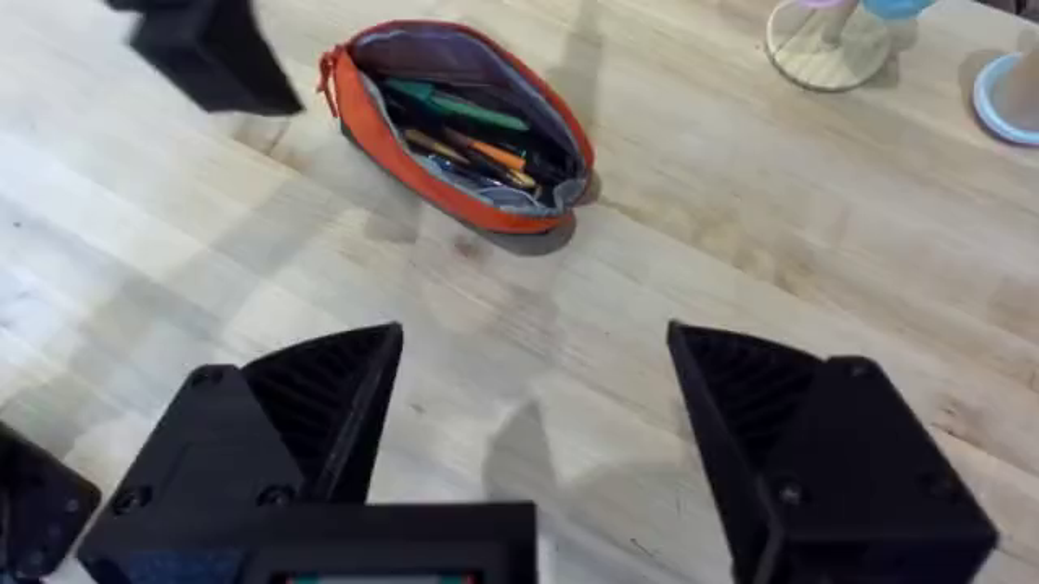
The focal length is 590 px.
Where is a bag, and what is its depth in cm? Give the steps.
Pixel: (413, 59)
Edge pixels: (348, 43), (576, 200)
Apparent size = sqrt((576 - 348)**2 + (200 - 43)**2) = 277 px
Physical size ~ 20.6 cm
Distance = focal length * physical size / apparent size = 590 * 20.6 / 277 = 43.9 cm
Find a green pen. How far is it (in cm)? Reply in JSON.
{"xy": [442, 103], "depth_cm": 48.0}
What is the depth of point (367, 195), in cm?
50.1
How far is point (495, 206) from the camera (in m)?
0.409
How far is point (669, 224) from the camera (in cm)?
47.6
